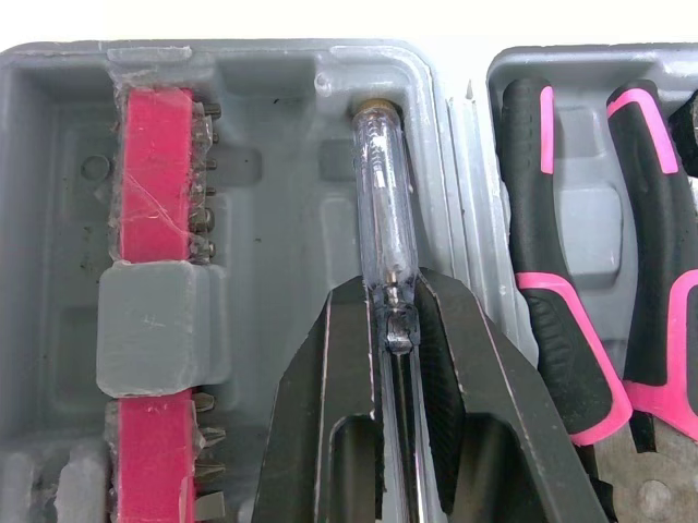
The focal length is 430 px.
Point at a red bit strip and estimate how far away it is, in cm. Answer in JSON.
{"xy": [158, 165], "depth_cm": 10.5}
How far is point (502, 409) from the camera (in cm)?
5.8
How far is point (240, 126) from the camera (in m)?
0.114
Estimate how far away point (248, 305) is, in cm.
10.6
